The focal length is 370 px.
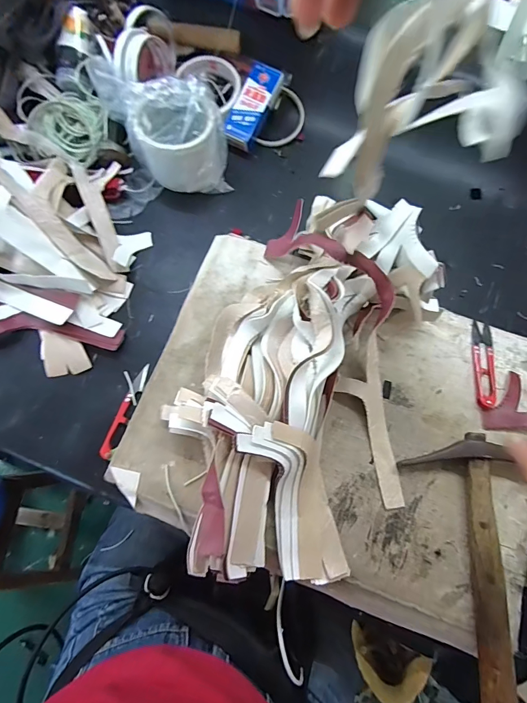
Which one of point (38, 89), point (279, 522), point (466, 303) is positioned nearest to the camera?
point (279, 522)

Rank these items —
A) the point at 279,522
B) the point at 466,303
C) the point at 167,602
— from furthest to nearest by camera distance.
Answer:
the point at 466,303 → the point at 167,602 → the point at 279,522

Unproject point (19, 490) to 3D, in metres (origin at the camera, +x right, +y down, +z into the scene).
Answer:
(-0.393, 0.225, 0.597)

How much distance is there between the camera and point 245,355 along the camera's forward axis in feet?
1.175

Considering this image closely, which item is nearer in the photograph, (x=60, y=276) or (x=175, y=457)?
(x=175, y=457)

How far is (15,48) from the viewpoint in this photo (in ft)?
1.566

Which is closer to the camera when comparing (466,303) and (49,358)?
(49,358)

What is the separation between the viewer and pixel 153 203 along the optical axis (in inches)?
18.97

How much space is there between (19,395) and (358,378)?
35.7 cm

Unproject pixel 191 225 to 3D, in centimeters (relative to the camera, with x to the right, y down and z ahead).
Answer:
(-8.9, -15.6, 47.5)

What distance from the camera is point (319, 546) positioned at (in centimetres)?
31.4

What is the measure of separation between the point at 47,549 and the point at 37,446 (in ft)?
2.629

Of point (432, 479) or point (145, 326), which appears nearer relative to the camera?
point (432, 479)

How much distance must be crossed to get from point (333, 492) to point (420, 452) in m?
0.097

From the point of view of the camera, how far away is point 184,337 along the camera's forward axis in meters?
0.392

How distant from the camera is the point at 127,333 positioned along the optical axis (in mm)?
421

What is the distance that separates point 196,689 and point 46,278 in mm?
412

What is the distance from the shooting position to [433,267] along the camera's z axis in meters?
0.324

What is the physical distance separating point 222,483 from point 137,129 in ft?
1.297

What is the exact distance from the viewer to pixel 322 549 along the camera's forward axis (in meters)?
0.314

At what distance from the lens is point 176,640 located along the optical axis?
35.8 cm

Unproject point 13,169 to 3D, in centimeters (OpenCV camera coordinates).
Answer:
(-27.8, -20.1, 43.4)

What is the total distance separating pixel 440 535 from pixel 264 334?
25.4 cm
